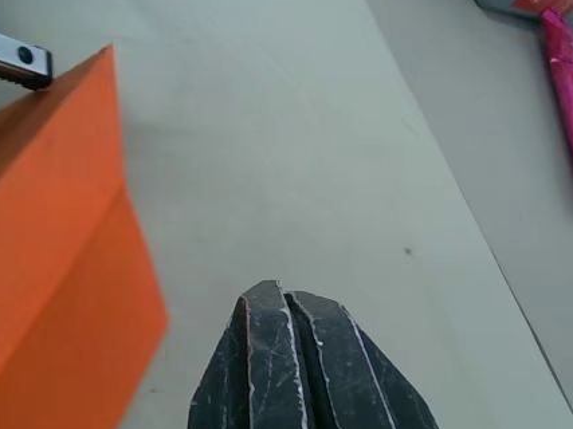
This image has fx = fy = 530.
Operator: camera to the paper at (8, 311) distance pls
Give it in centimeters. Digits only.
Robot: 12.3
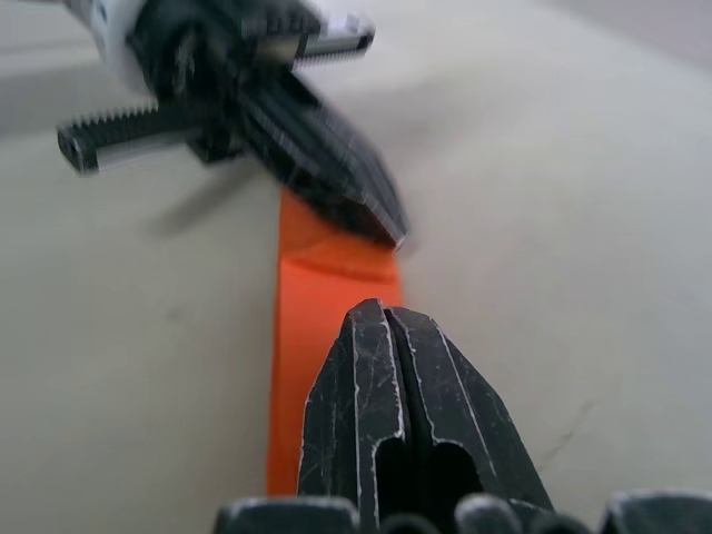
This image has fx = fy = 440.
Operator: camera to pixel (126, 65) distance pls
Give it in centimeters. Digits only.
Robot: 14.8
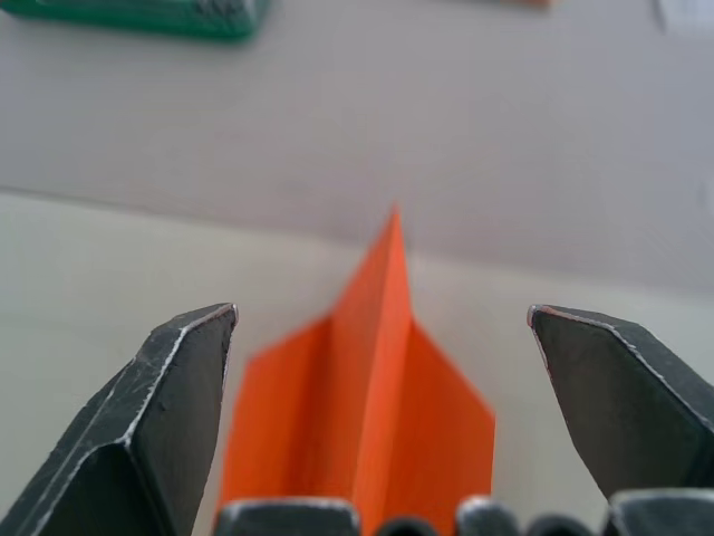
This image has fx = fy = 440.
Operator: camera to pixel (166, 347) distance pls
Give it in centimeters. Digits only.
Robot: 7.1
